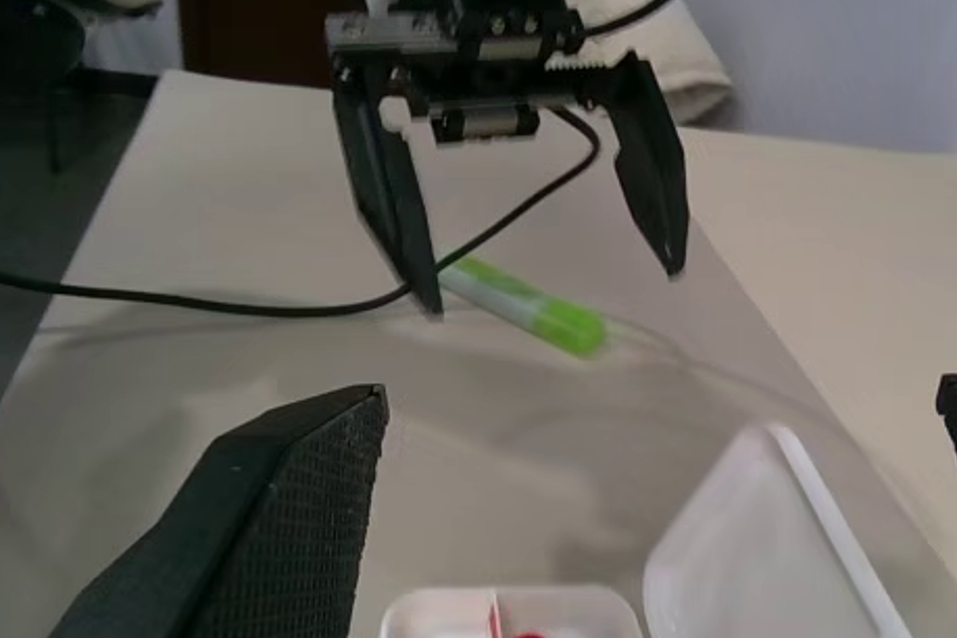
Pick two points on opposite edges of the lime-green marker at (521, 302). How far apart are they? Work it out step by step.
True size ≈ 9.8 cm
Edges: (452, 267), (603, 343)
Size in the image = √((603 − 452)² + (343 − 267)²) = 169 px
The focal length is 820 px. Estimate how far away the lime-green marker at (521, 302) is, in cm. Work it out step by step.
Distance = focal length × true size ÷ size in the image = 820 × 9.8 ÷ 169 = 47.6 cm
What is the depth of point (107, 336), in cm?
38.1
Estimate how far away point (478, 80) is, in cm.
25.4
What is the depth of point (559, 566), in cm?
32.2
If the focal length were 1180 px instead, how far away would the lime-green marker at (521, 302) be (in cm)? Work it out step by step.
Distance = focal length × true size ÷ size in the image = 1180 × 9.8 ÷ 169 = 68.4 cm
